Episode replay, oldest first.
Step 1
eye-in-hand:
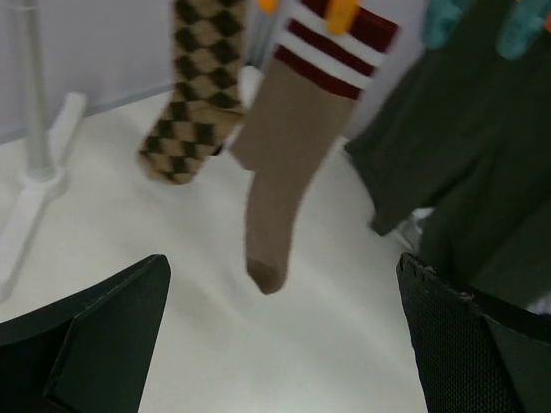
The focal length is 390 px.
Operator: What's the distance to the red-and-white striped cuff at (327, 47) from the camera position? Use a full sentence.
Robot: The picture puts the red-and-white striped cuff at (327, 47) at a depth of 10.4 inches.
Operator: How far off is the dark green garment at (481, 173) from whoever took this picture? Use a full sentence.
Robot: Relative to the camera, the dark green garment at (481, 173) sits at a depth of 20.9 inches.
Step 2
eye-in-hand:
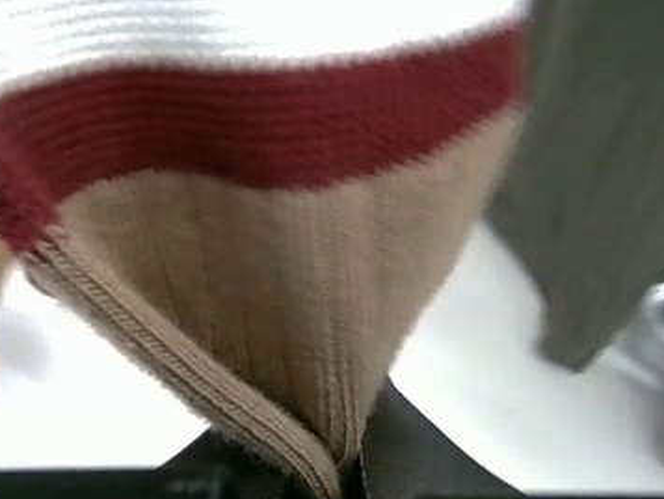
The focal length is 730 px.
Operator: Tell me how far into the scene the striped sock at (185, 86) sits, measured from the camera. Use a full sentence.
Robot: Seen from the camera, the striped sock at (185, 86) lies at a depth of 3.4 inches.
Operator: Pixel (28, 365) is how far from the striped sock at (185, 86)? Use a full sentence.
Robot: Measured in 3D, the distance from the striped sock at (185, 86) to pixel (28, 365) is 16.4 inches.
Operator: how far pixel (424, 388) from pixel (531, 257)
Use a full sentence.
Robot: In the real scene, pixel (424, 388) and pixel (531, 257) are separated by 5.0 inches, point to point.
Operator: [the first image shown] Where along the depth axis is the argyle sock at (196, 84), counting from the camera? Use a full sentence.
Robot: Measured from the camera, the argyle sock at (196, 84) is 15.0 inches away.
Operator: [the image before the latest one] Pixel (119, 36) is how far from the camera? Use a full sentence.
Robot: As far as I can tell, pixel (119, 36) is 24.9 inches from the camera.
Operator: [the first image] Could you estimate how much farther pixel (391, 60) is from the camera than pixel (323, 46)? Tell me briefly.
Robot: Relative to pixel (323, 46), pixel (391, 60) is further back by 19.2 inches.
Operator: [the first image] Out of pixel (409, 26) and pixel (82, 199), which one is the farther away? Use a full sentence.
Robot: Checking pixel (409, 26) against pixel (82, 199), the farther from the camera turns out to be pixel (409, 26).
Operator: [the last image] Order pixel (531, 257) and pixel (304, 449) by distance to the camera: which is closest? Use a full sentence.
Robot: The nearer to the camera, of pixel (531, 257) and pixel (304, 449), is pixel (304, 449).
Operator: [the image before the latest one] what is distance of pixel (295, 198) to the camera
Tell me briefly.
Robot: Measured from the camera, pixel (295, 198) is 13.9 inches away.
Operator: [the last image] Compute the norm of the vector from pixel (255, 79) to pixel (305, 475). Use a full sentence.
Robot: The segment joining pixel (255, 79) and pixel (305, 475) has a length of 1.8 inches.
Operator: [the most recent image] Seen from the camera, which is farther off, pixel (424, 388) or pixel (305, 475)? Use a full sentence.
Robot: Of pixel (424, 388) and pixel (305, 475), the one sitting further away is pixel (424, 388).
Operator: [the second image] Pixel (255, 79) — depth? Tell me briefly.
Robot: The distance from the camera to pixel (255, 79) is 3.4 inches.
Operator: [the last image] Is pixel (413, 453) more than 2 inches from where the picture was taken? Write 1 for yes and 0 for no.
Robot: 1
